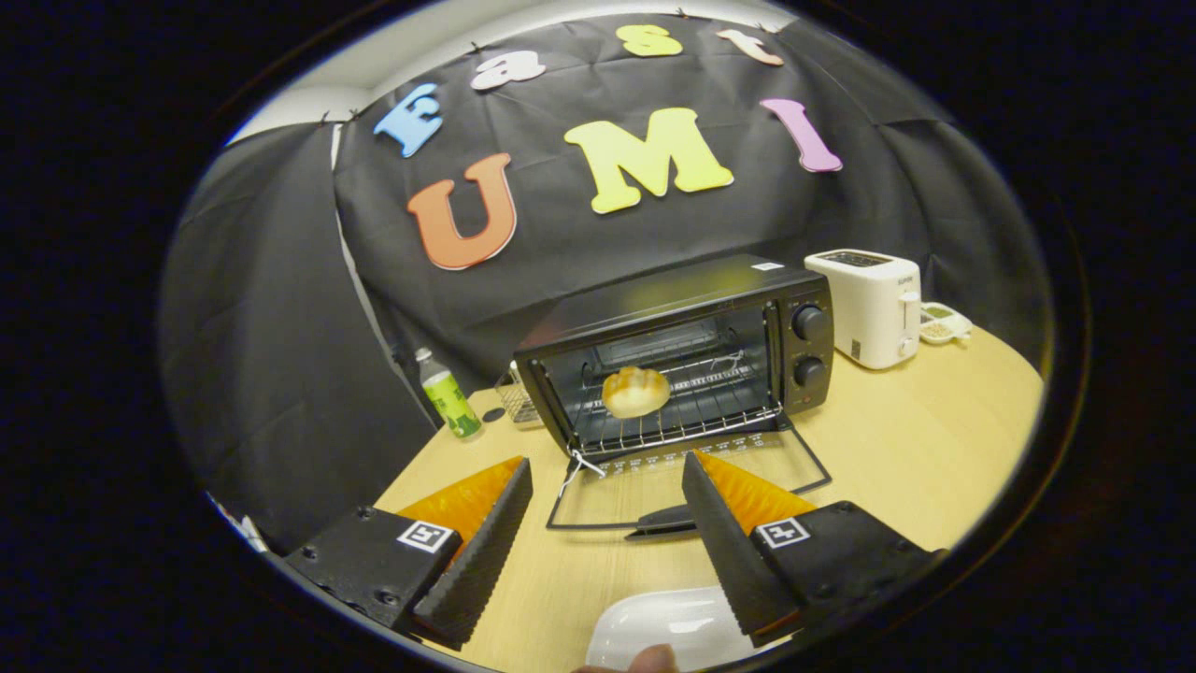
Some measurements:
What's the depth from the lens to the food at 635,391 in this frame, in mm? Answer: It's roughly 314 millimetres from the lens.
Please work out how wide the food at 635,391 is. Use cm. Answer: 7.3 centimetres wide.
